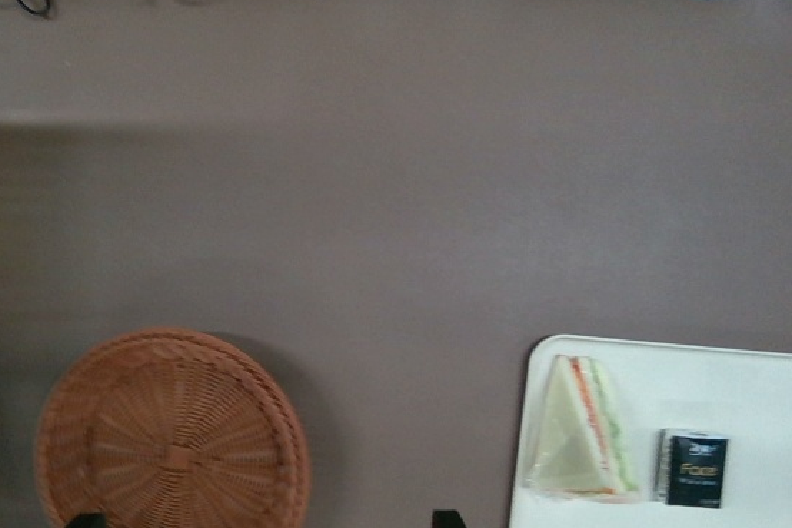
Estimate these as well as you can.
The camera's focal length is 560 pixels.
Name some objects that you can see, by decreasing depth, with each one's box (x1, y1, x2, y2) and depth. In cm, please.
small black box: [656, 429, 728, 508]; 56.1 cm
wrapped sandwich: [528, 356, 639, 502]; 51.9 cm

